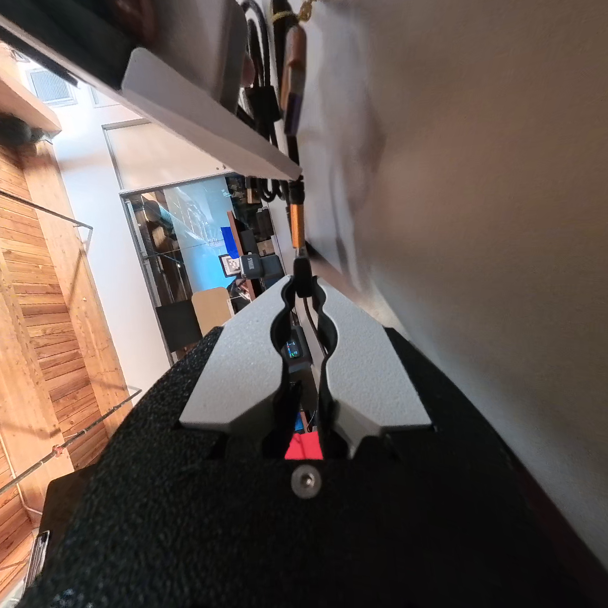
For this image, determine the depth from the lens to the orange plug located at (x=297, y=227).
About 12.7 centimeters.
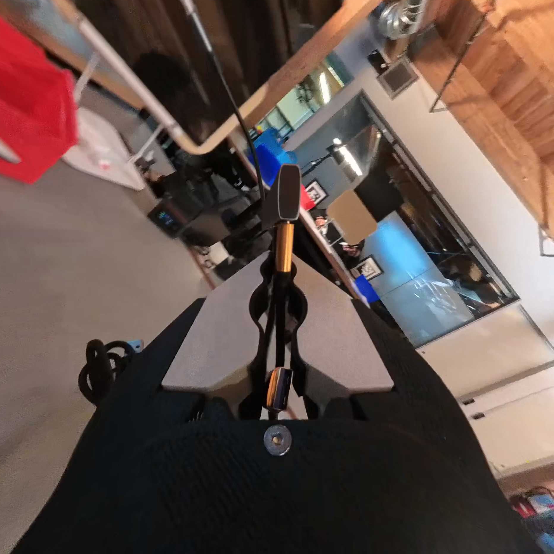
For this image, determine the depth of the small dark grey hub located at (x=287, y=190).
About 9.3 centimeters.
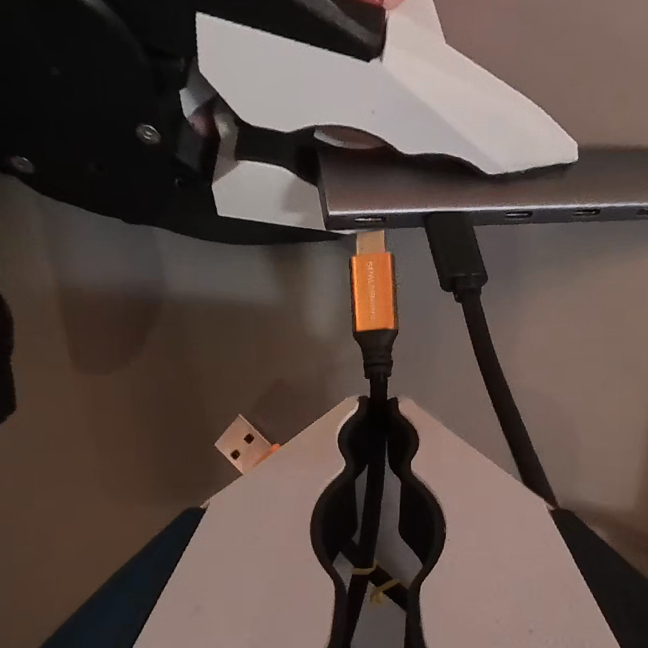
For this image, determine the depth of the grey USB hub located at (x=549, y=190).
About 16.7 centimeters.
